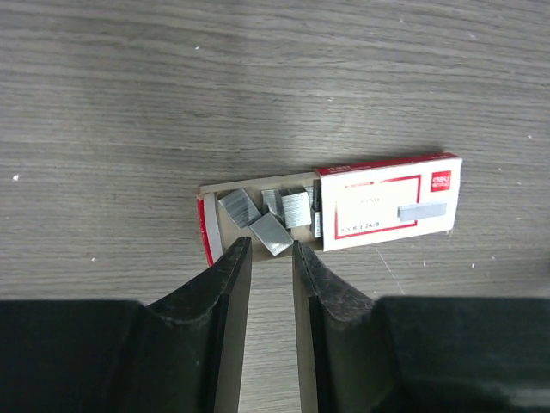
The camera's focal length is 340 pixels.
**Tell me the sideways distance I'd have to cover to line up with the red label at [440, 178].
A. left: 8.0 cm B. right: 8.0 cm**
B. right: 8.0 cm

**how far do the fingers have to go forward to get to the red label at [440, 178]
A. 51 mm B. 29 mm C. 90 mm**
B. 29 mm

